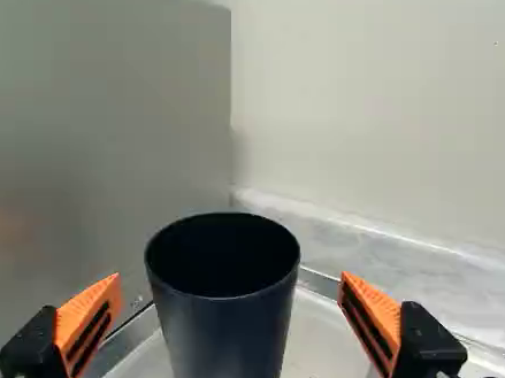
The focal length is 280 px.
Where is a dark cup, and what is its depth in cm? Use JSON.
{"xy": [221, 269], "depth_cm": 21.0}
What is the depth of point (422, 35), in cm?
26.4
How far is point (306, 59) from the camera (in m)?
0.331
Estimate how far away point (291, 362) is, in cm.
27.7
